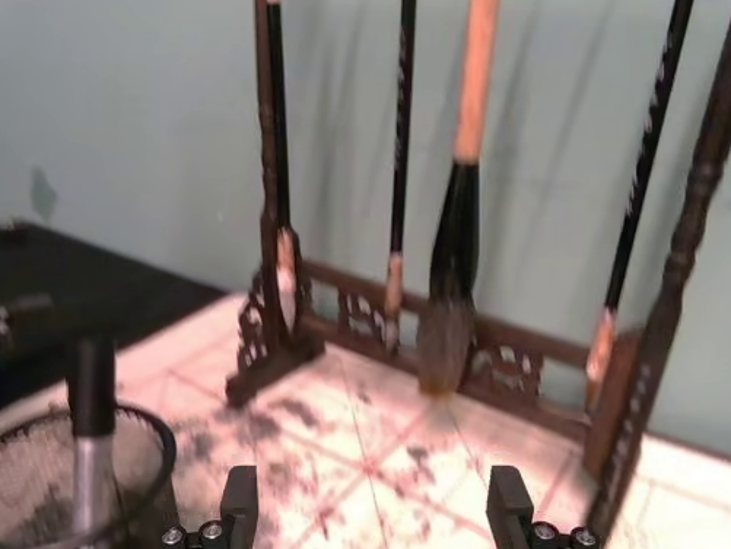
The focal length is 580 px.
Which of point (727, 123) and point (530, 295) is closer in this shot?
point (727, 123)

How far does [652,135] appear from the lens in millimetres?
238

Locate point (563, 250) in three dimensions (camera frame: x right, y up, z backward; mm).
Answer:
(135, 16, -398)

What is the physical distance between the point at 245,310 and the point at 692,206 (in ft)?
0.903

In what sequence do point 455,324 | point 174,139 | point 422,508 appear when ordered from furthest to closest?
point 174,139 → point 422,508 → point 455,324

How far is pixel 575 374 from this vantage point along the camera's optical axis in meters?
0.406

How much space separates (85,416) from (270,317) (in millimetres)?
185

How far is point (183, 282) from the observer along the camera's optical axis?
1.967ft

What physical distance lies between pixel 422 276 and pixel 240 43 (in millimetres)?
248

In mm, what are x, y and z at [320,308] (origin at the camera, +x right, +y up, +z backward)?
(-40, -31, -503)

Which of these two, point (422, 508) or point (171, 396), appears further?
point (171, 396)

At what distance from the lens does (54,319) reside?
0.529m

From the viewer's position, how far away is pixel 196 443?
378 millimetres

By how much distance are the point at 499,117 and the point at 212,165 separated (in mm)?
284

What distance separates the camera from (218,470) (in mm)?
355

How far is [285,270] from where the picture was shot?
0.381 metres

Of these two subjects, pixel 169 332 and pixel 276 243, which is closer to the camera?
pixel 276 243

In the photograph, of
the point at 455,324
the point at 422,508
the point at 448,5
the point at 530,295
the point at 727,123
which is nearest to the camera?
the point at 727,123

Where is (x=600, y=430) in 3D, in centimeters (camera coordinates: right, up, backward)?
(12.2, -8.1, -29.9)

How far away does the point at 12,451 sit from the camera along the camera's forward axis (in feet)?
0.835

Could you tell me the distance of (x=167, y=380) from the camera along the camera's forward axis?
44.2cm

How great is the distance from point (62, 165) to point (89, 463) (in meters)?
0.542

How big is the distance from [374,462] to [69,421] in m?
0.183
